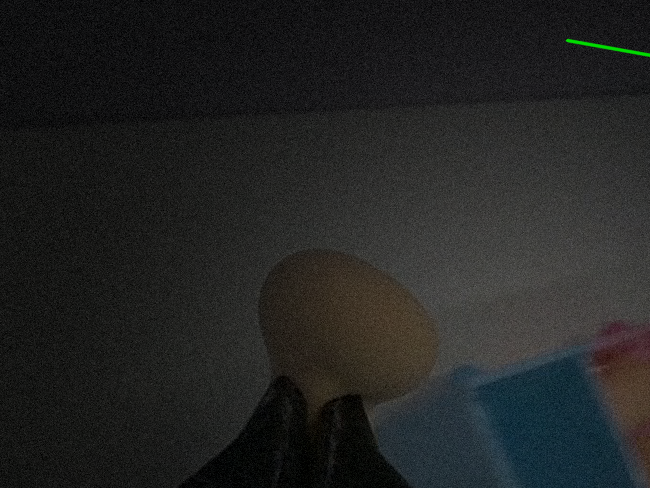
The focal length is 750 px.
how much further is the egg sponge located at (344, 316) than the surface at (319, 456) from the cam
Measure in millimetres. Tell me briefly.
Around 30 mm, I think.
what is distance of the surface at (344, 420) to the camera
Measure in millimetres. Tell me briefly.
Around 120 mm.
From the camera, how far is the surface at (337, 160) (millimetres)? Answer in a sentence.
The surface at (337, 160) sits about 405 mm away.
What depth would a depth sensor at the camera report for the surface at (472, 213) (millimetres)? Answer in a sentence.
Its depth is about 436 mm.
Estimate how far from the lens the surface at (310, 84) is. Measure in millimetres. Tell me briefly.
Around 393 mm.
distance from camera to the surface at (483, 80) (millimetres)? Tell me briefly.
473 mm, roughly.
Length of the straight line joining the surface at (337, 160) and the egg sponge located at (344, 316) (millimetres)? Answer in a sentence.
I'd say 278 mm.
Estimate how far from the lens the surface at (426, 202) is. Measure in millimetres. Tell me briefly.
Roughly 422 mm.
